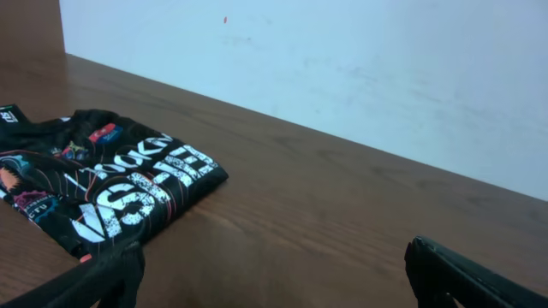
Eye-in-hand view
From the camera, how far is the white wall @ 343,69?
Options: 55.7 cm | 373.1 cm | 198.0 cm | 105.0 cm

55.7 cm

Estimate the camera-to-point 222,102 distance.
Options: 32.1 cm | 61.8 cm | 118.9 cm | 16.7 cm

61.8 cm

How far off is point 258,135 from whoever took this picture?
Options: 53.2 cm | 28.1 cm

53.2 cm

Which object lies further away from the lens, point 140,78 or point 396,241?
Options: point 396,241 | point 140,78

point 140,78

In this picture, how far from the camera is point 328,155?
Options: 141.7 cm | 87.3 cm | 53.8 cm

53.8 cm

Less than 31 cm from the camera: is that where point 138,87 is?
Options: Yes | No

No

